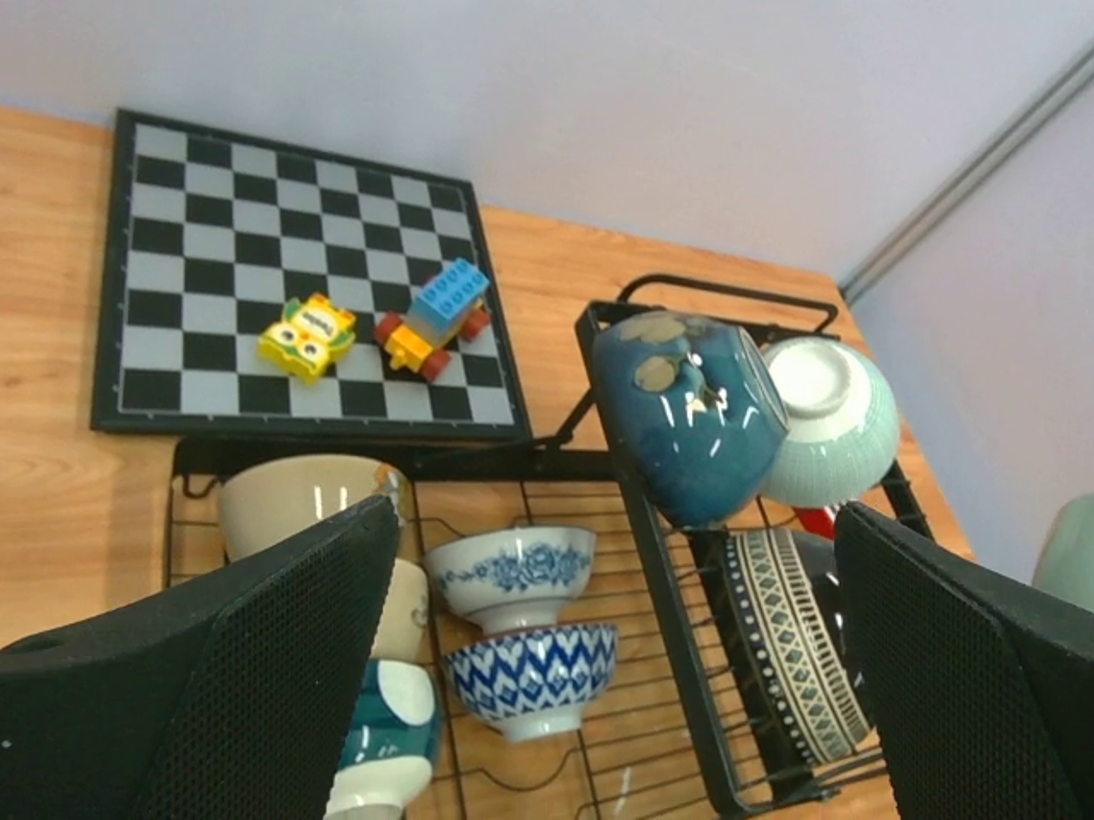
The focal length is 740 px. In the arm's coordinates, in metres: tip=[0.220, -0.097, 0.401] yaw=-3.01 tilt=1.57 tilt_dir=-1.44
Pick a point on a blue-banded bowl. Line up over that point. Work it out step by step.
Blue-banded bowl: at (529, 675)
Spot straight below the gripper: below the picture
Gap right in the picture ≈ 0.091 m
Gap up in the picture ≈ 0.076 m
Picture right, in the arm's axes = (cos(yaw), sin(yaw)) = (cos(-3.01), sin(-3.01)) = (-0.991, -0.131)
Picture up, in the arm's axes = (-sin(yaw), cos(yaw)) = (0.131, -0.991)
Move = gap right × picture right + gap up × picture up = 0.091 × (-0.991, -0.131) + 0.076 × (0.131, -0.991) = (-0.080, -0.087) m
Target = tip + move = (0.220, -0.097) + (-0.080, -0.087) = (0.140, -0.184) m
Length of the move = √((-0.080)² + (-0.087)²) = 0.118 m
Already lined up (within 0.02 m)? 0.118 ≥ 0.02, so no
